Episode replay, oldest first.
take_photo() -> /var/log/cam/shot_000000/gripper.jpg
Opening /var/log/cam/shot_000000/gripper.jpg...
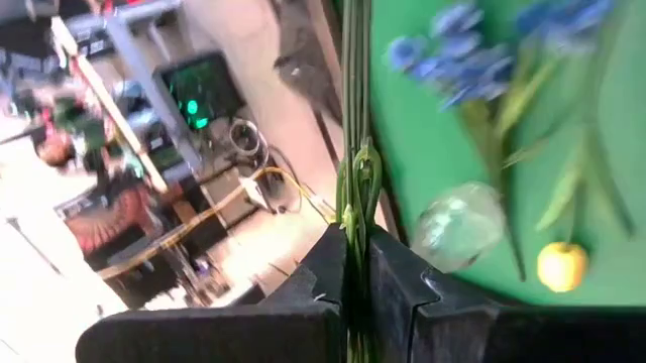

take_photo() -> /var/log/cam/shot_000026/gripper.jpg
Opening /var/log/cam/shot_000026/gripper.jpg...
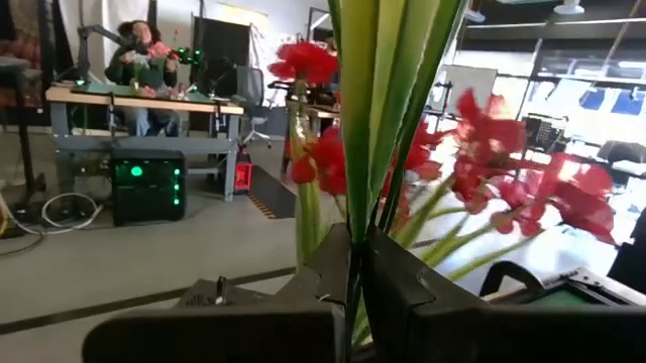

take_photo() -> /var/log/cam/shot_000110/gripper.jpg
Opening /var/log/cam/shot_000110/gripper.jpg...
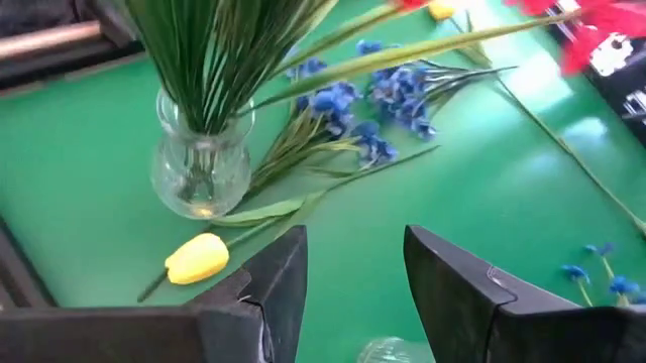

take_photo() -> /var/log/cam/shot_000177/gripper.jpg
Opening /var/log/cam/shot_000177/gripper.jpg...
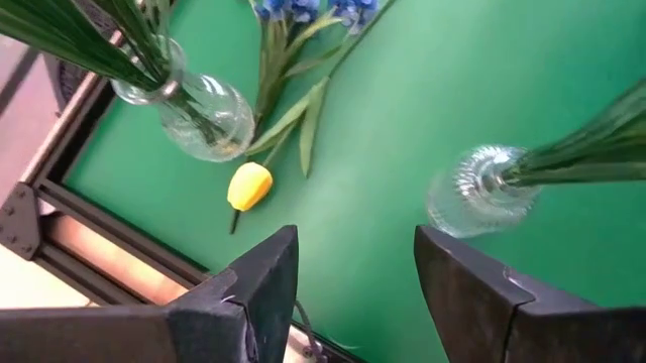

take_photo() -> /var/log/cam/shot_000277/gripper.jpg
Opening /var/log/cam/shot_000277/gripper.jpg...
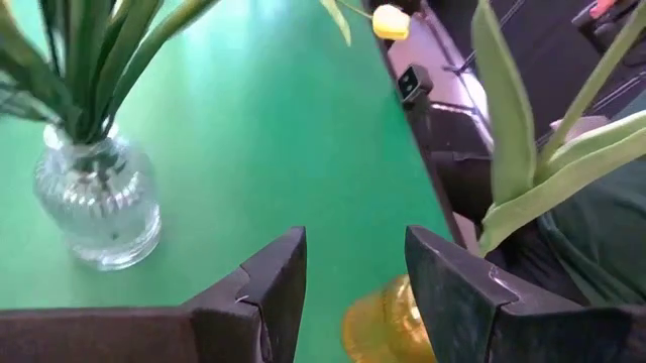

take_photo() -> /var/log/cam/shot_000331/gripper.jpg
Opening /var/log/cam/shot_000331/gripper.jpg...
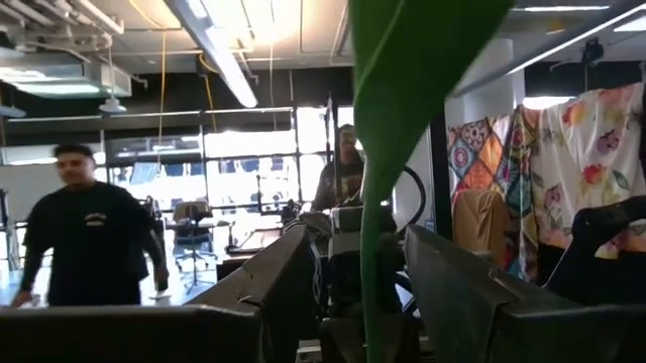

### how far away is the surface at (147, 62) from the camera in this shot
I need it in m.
3.86

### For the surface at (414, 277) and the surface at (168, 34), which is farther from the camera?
surface at (168, 34)

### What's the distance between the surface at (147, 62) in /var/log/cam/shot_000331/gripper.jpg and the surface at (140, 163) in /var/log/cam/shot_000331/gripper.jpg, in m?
1.22

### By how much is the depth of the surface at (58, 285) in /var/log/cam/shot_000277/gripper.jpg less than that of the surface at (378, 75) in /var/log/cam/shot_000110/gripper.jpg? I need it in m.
0.17

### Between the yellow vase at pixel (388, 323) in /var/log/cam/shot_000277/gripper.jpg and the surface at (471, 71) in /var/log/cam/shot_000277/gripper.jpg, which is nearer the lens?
yellow vase at pixel (388, 323) in /var/log/cam/shot_000277/gripper.jpg

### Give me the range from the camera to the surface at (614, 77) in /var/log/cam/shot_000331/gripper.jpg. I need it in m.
3.87

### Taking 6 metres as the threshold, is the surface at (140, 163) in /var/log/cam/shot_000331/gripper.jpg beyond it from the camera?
no

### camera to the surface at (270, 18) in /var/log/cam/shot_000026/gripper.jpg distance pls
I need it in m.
3.75

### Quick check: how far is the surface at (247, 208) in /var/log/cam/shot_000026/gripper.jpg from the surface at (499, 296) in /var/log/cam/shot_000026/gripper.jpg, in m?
2.35

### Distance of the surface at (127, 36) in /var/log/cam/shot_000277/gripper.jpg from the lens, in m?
0.12

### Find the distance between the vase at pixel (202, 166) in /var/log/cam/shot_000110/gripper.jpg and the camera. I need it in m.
0.21

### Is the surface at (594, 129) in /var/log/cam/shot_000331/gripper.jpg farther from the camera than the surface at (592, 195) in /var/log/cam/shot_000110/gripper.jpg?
yes

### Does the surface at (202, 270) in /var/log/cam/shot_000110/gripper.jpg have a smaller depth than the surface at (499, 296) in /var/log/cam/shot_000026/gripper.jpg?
yes

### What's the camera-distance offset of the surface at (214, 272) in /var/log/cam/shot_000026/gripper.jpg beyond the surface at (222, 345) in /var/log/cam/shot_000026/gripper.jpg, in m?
1.83

